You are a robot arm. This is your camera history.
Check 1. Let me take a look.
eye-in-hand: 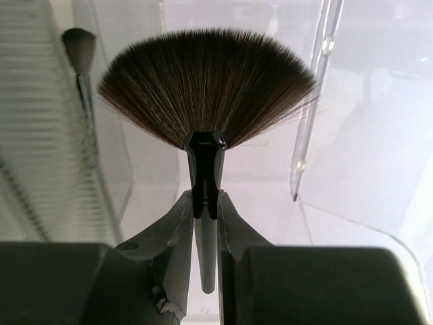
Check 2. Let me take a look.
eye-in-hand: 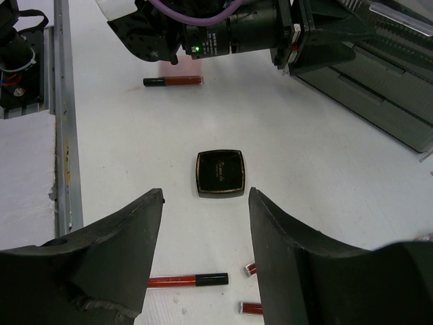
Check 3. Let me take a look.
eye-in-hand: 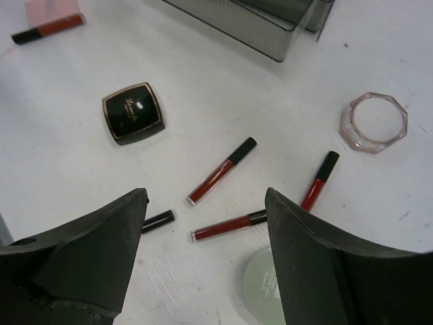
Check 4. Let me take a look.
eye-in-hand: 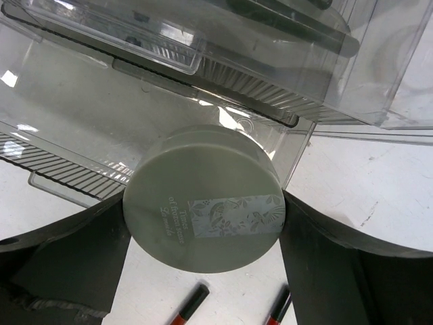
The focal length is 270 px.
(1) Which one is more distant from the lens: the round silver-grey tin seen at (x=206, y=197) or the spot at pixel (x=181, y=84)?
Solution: spot at pixel (x=181, y=84)
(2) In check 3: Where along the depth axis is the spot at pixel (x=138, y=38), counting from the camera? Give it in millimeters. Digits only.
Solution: 373
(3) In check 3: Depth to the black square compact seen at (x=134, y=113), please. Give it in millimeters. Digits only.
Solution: 318
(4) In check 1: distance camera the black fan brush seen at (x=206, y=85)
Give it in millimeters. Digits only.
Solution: 98
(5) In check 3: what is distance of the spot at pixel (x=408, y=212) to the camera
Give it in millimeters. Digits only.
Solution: 290
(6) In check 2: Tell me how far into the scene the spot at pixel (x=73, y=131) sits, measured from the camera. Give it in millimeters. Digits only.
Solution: 431
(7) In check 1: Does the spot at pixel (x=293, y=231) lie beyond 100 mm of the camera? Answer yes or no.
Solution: yes
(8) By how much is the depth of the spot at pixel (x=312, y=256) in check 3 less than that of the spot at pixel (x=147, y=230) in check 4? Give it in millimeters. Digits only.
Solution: 45
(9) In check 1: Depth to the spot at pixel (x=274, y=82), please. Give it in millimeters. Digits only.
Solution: 98
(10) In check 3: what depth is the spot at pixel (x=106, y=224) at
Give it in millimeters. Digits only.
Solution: 98
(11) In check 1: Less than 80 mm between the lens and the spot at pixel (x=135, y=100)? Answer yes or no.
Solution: no
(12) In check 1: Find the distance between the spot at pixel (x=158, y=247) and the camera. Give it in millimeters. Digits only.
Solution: 72
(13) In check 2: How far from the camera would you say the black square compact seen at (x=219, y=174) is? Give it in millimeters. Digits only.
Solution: 358
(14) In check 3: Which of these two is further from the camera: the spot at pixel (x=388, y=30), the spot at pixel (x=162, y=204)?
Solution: spot at pixel (x=388, y=30)
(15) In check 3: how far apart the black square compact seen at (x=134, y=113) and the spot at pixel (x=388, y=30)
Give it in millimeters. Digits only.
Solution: 357
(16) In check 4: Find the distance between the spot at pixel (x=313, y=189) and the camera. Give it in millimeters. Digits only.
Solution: 285
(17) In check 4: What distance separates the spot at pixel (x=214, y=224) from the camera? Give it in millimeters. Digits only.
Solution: 122
